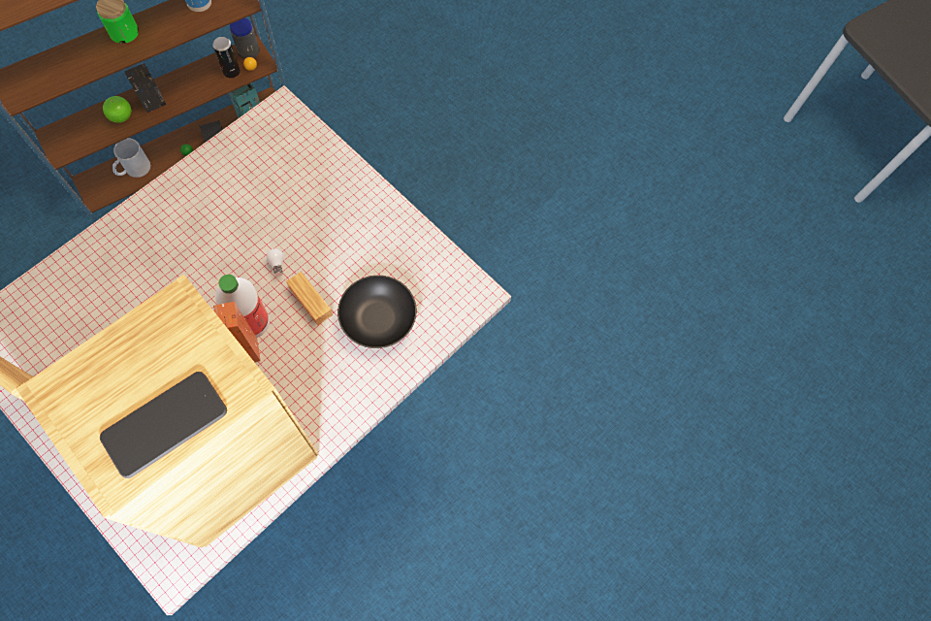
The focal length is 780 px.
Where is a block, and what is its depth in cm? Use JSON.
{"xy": [309, 298], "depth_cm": 146.3}
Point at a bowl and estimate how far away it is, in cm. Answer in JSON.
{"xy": [376, 311], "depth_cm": 148.8}
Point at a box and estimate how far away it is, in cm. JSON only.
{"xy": [239, 328], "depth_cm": 128.2}
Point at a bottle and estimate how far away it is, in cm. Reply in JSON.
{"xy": [243, 302], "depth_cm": 133.3}
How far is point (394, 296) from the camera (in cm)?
149.3
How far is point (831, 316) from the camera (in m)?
2.517
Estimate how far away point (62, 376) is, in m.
0.984
